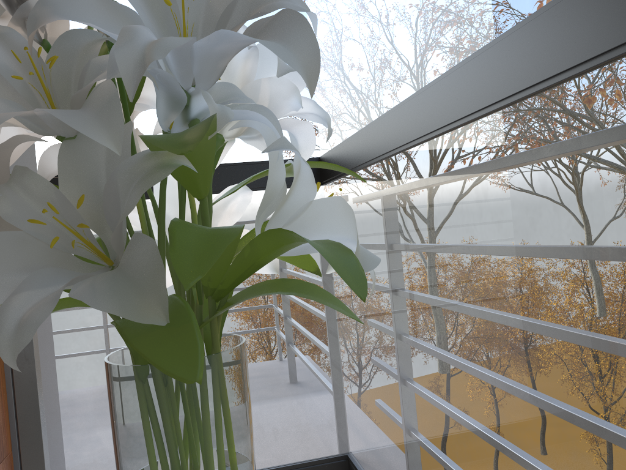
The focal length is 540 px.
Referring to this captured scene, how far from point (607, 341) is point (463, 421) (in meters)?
1.29

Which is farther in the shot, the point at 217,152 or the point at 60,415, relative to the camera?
the point at 60,415

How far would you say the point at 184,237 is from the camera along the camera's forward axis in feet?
1.24

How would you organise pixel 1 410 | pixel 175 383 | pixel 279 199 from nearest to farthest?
pixel 175 383
pixel 279 199
pixel 1 410

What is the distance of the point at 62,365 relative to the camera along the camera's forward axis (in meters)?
3.50

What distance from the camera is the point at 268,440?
21.0 feet

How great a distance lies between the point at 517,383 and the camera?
14.0ft

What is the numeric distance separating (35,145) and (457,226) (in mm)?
2804

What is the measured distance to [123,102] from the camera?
535 millimetres

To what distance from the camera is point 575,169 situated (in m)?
27.6

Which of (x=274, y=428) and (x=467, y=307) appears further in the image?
(x=274, y=428)

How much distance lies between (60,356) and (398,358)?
412 centimetres

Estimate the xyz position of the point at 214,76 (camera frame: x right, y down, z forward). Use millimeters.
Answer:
(-80, -125, 444)

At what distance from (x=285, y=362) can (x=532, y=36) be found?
733cm

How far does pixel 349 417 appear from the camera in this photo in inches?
213

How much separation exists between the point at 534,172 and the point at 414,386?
9.22 ft

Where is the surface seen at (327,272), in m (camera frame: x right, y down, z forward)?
(0.02, 0.05, 0.63)

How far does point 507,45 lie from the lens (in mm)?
708

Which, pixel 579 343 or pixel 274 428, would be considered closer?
pixel 579 343

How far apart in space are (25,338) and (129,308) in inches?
2.9

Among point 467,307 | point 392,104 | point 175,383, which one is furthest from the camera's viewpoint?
point 467,307

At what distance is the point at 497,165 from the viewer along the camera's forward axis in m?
4.60

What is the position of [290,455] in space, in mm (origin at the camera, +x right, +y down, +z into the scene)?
(-256, 2591, 6219)
